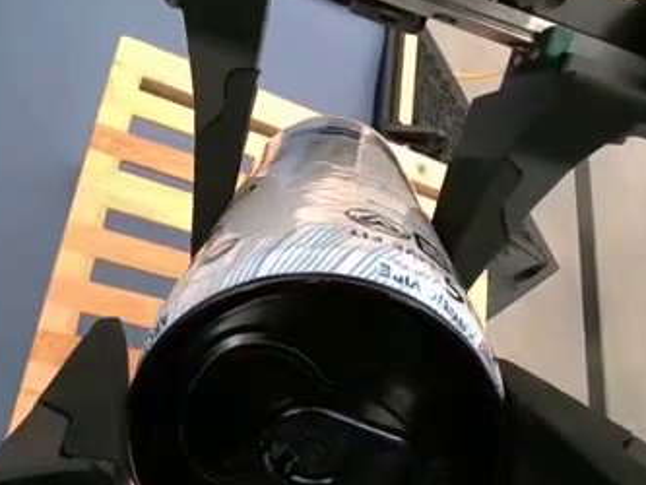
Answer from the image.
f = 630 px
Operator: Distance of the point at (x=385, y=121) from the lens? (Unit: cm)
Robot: around 61.9 cm
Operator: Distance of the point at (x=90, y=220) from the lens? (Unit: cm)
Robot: around 29.8 cm
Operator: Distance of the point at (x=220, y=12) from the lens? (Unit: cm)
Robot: around 14.6 cm
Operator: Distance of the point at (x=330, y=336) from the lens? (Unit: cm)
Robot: around 9.4 cm
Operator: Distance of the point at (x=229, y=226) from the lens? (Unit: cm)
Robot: around 11.7 cm
